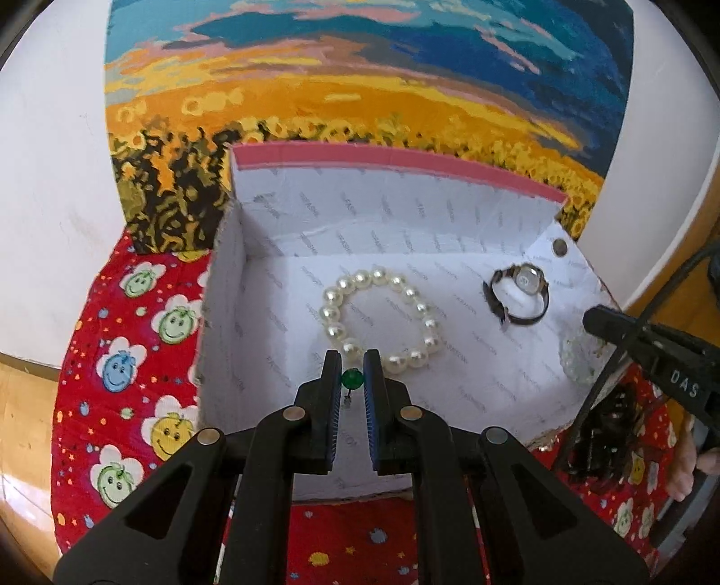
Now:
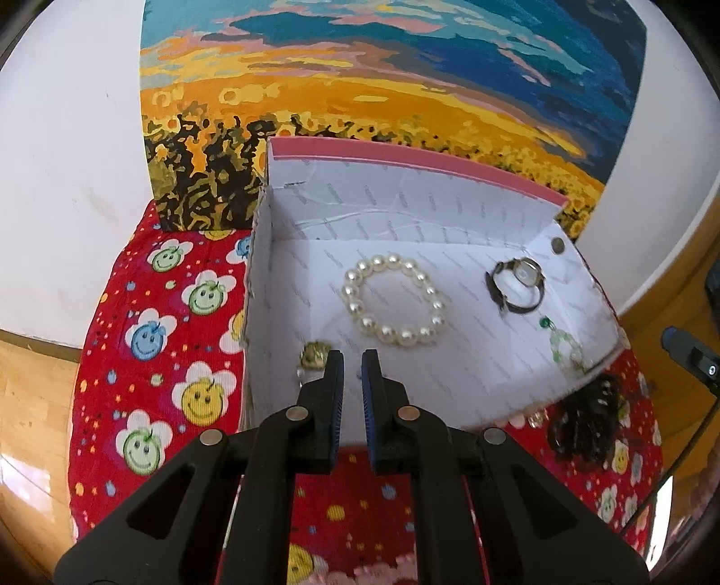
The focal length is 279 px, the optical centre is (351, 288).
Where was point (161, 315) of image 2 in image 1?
[131, 344]
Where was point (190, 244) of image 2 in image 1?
[163, 267]
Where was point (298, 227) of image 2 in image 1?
[273, 244]
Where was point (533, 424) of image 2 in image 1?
[543, 448]
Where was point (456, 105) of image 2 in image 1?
[438, 99]
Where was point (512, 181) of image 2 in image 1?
[506, 179]
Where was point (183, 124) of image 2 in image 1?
[148, 140]
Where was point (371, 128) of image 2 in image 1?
[346, 130]
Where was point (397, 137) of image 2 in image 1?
[375, 138]
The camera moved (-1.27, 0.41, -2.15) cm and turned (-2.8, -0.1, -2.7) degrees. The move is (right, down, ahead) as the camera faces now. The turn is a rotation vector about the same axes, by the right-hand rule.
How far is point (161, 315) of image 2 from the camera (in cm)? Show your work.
Match in image 1: (131, 344)
Lens distortion: too large to triangulate
Depth ≈ 16.1 cm
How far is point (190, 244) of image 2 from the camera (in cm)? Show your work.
Match in image 1: (163, 267)
Lens distortion: too large to triangulate
Depth ≈ 20.7 cm
